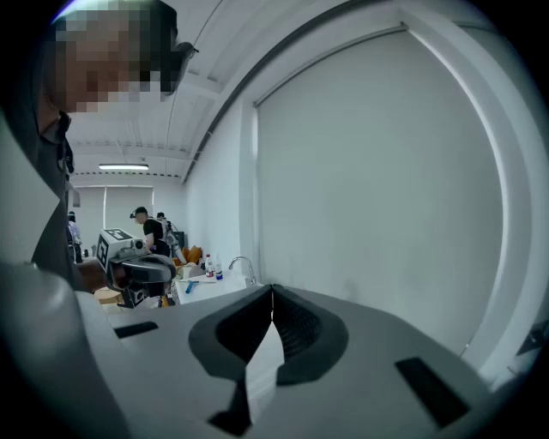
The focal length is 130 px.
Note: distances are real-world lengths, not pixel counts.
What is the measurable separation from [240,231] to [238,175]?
1.516ft

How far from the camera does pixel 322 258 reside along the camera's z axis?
71.1 cm

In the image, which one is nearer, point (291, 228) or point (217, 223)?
point (291, 228)

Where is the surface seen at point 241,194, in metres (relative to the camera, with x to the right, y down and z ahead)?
(-0.283, -0.201, 1.037)

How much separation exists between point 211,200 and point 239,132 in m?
0.878

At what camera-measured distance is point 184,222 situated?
11.218 feet

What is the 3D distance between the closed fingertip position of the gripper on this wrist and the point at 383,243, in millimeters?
631

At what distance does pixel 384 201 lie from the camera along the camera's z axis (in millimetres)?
483

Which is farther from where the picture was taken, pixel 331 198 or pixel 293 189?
pixel 293 189

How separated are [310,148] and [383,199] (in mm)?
517

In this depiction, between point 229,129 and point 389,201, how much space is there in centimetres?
154.3

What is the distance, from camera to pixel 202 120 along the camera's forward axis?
1.512 m

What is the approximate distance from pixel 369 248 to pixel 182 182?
14.479 ft

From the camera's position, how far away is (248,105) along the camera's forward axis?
107.4 cm

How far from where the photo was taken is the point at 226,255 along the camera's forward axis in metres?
1.222

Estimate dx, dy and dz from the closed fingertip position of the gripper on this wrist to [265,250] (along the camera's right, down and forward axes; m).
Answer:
(-0.080, 0.221, 0.967)

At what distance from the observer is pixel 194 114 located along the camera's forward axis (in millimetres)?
1363

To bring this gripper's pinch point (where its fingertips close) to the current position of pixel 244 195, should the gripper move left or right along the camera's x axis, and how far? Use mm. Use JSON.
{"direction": "left", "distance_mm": 258}

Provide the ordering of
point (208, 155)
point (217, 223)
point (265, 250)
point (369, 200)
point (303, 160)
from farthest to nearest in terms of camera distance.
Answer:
1. point (208, 155)
2. point (217, 223)
3. point (265, 250)
4. point (303, 160)
5. point (369, 200)

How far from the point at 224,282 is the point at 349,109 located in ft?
4.709

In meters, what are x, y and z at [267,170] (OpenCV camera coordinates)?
(-0.072, -0.404, 1.040)

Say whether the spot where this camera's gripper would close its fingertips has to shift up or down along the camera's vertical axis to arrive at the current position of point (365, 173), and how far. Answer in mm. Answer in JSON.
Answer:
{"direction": "up", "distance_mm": 271}

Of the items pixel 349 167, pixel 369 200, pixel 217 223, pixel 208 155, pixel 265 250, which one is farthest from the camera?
pixel 208 155

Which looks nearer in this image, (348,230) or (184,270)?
(348,230)

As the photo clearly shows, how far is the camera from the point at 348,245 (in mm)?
608

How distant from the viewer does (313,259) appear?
756 millimetres

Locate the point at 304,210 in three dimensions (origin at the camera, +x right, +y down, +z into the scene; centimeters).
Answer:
(18.3, -5.0, 79.7)
